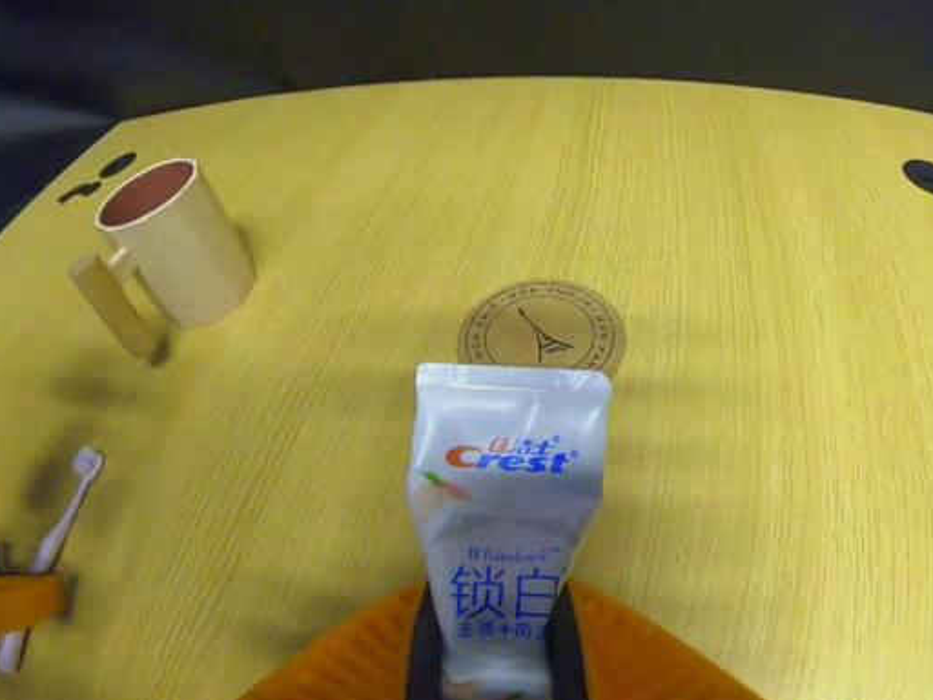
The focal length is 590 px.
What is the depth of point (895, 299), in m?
0.294
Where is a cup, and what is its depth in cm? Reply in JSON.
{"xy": [168, 250], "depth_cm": 31.1}
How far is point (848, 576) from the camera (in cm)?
19.8
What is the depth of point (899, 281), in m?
0.302
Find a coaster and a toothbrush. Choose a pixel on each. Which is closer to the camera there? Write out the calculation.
Coaster: at (543, 327), depth ~ 32.0 cm
Toothbrush: at (51, 547), depth ~ 24.6 cm
Depths: 24.6 < 32.0
Closer to the camera: toothbrush
